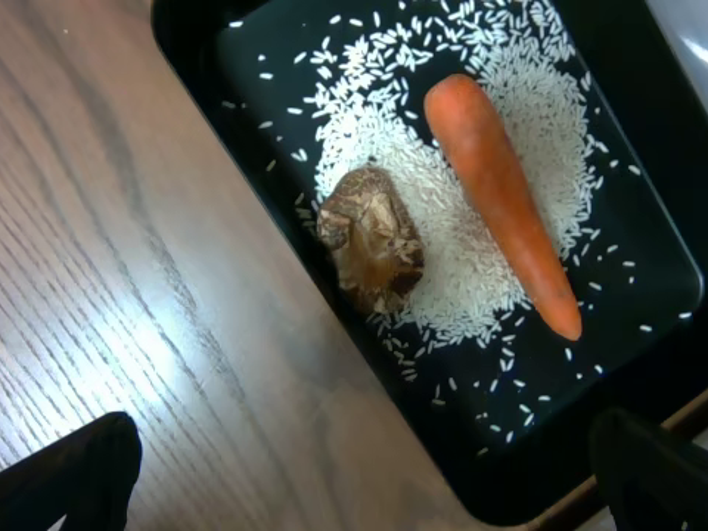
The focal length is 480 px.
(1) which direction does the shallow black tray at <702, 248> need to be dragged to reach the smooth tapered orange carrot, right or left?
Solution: left
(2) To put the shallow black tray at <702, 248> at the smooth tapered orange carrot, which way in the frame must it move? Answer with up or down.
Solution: up
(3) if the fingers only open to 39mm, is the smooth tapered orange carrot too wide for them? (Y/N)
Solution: N
